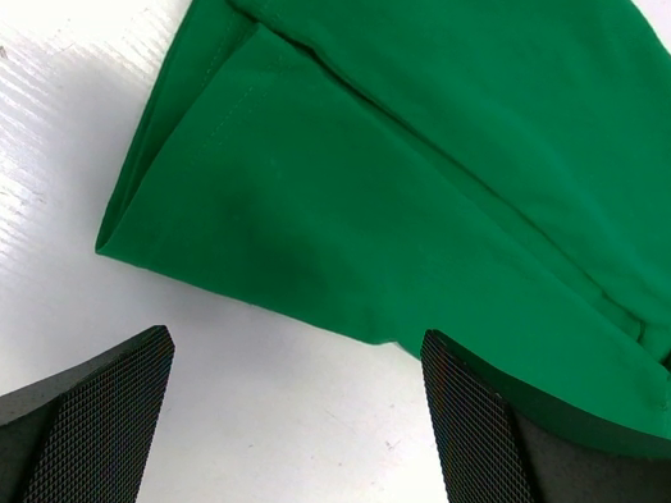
Of the two, the point at column 18, row 109 and the point at column 456, row 96, the one nearest the camera is the point at column 18, row 109.
The camera's distance to the point at column 136, row 387 comes out to 11.8 cm.
The depth of the point at column 489, row 476 is 9.3 cm.
The point at column 525, row 303 is at a depth of 32.4 cm.
In this photo, of the point at column 178, row 342 and the point at column 521, row 110, the more distant one is the point at column 521, row 110.
The estimated distance from the point at column 521, row 110 to the point at column 525, row 303 is 12.1 cm.
Between the point at column 456, row 96 and the point at column 18, row 109, the distance is 19.2 cm.
Straight-line distance, the point at column 489, row 476 to the point at column 136, row 387: 8.2 cm.
